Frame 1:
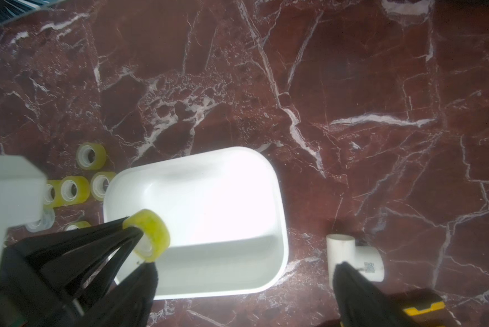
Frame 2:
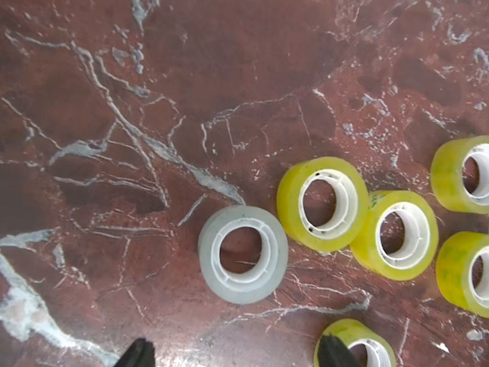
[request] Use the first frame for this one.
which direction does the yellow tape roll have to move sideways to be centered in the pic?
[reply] right
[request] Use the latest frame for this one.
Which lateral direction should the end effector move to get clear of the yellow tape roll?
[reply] left
